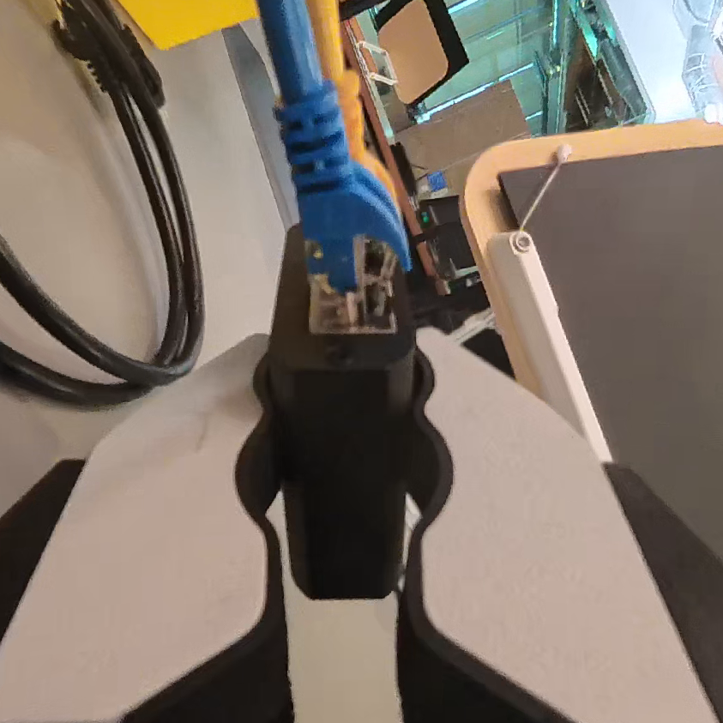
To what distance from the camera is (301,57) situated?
0.085m

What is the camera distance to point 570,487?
9.0 centimetres

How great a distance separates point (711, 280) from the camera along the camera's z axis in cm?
43.7

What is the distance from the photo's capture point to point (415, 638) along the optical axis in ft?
0.229

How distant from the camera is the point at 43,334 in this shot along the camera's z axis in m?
0.169

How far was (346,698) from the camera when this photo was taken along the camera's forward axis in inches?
10.54

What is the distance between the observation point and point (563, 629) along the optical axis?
7.0cm

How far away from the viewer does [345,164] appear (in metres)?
0.092
